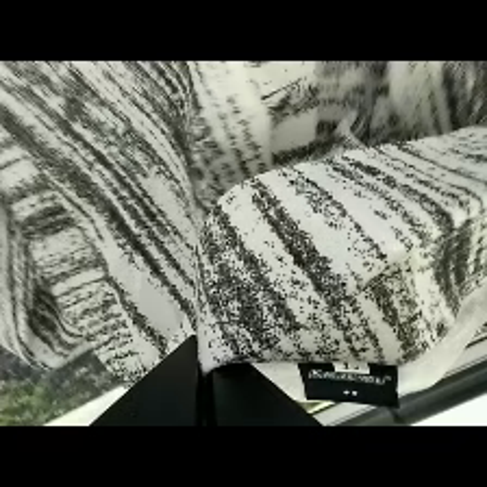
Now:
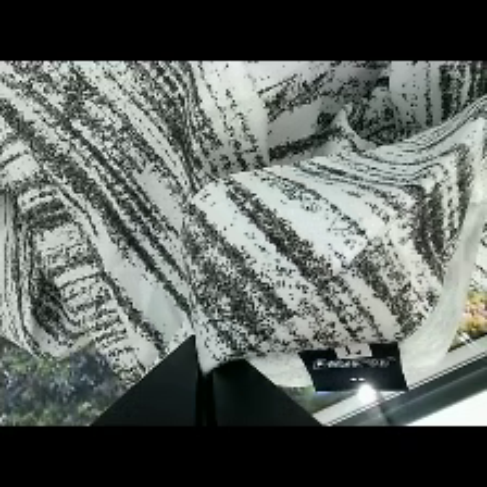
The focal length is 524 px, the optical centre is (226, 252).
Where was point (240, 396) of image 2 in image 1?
on the gripper
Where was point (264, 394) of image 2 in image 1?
on the gripper
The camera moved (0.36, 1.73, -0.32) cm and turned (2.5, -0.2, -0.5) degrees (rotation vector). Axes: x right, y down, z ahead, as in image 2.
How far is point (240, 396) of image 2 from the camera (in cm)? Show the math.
Same point in image 1: it moves with the camera, so can't triangulate
Depth by eye ≈ 11.1 cm
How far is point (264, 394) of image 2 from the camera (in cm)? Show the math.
Same point in image 1: it moves with the camera, so can't triangulate
Depth by eye ≈ 11.2 cm
